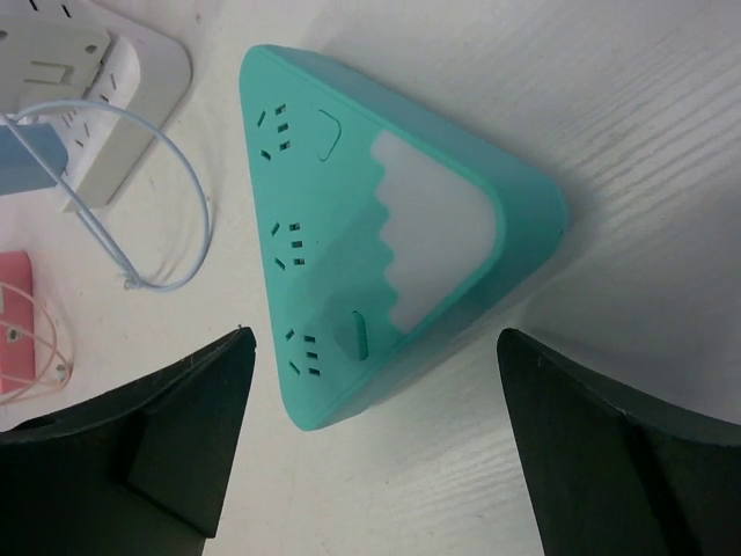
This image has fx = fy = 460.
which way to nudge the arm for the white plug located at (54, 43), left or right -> left
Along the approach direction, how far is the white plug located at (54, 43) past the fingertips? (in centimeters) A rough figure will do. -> 13 centimeters
